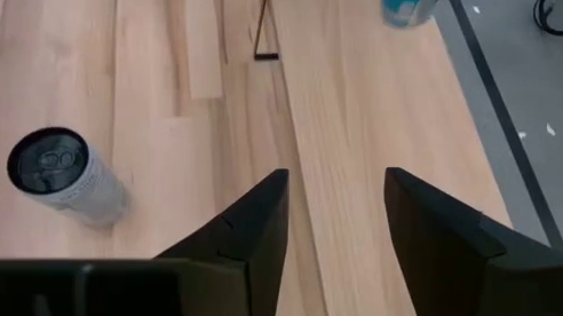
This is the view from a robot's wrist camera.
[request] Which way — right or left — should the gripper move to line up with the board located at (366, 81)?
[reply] right
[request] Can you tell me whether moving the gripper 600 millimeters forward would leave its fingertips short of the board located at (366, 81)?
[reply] Nope.
